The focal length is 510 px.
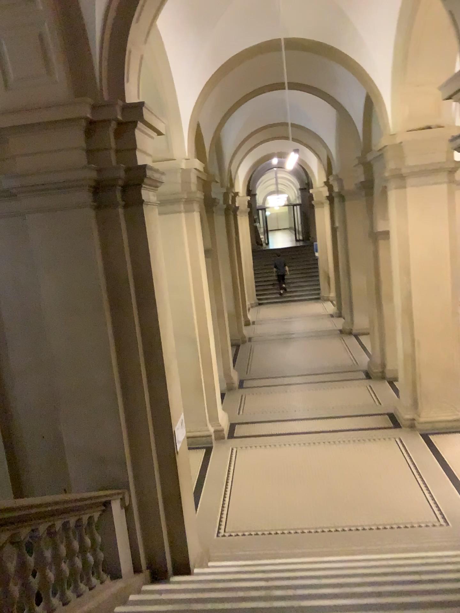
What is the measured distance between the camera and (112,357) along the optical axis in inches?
174

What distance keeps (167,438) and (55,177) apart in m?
2.51

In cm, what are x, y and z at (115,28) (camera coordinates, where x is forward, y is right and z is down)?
(410, -93, -221)

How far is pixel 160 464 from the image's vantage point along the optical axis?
4727 mm

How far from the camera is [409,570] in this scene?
13.6 feet

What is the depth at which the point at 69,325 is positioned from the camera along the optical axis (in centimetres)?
428

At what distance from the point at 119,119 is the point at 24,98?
736 mm

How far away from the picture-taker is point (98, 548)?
13.1ft

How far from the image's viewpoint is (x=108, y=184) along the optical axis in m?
4.29

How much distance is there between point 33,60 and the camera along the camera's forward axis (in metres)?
3.91

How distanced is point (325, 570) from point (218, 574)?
934 mm

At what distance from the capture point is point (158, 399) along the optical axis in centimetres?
472

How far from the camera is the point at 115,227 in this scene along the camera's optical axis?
4.39 m

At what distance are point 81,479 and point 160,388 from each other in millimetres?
1042

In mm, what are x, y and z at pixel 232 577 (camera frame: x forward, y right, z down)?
(4387, 13, 2334)

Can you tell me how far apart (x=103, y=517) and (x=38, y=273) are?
6.74 ft

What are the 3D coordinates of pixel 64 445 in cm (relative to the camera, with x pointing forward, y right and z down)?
(451, -146, 124)

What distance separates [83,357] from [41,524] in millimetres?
1471
